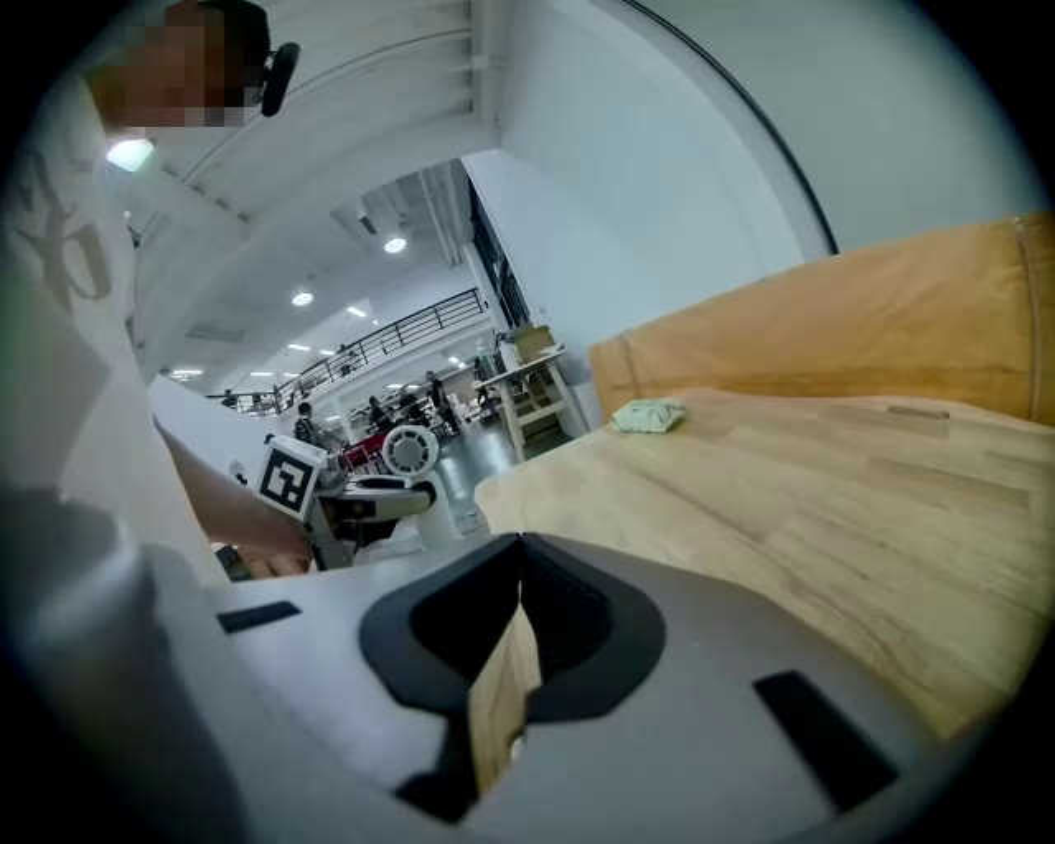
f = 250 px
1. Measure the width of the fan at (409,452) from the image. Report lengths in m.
Side to side, the width of the fan at (409,452) is about 0.063 metres.
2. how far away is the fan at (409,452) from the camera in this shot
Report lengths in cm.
The z-distance from the camera to the fan at (409,452) is 25.9 centimetres.
